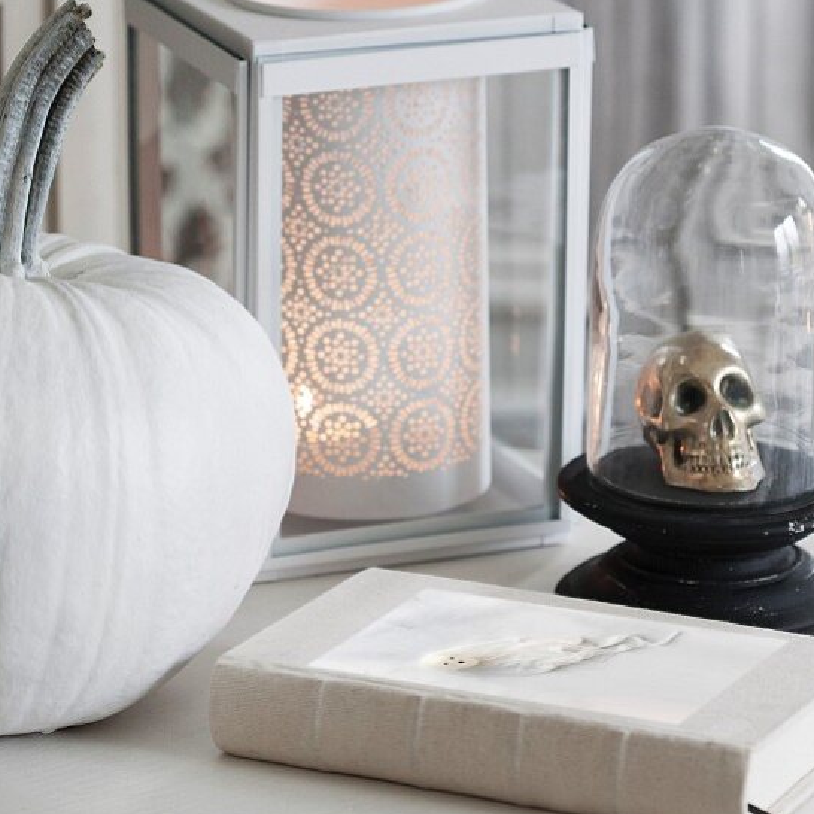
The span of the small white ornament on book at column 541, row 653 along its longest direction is 0.3ft.
